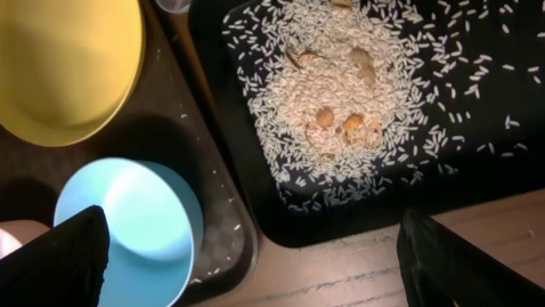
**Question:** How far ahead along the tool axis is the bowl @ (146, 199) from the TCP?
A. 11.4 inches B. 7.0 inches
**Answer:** B. 7.0 inches

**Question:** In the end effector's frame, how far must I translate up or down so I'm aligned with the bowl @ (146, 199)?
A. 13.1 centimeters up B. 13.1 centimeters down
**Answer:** B. 13.1 centimeters down

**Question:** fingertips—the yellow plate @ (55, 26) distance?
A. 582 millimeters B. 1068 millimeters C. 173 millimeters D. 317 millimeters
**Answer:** D. 317 millimeters

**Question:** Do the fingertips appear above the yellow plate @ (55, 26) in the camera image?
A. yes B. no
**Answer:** B. no

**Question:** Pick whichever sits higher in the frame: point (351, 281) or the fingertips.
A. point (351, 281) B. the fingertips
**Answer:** B. the fingertips

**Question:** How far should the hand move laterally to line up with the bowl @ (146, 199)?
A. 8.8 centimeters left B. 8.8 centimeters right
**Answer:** A. 8.8 centimeters left

